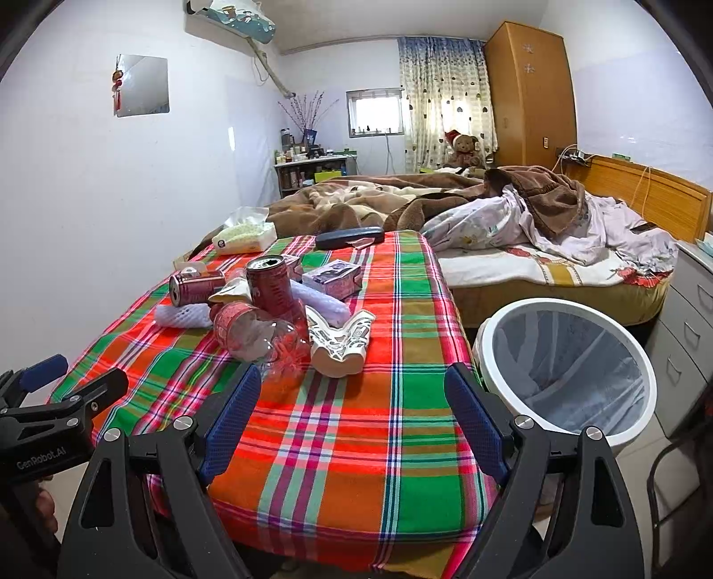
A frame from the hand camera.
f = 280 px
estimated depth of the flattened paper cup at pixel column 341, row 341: 10 in.
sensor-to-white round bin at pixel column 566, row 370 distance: 12 in.
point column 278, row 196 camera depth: 97 in.
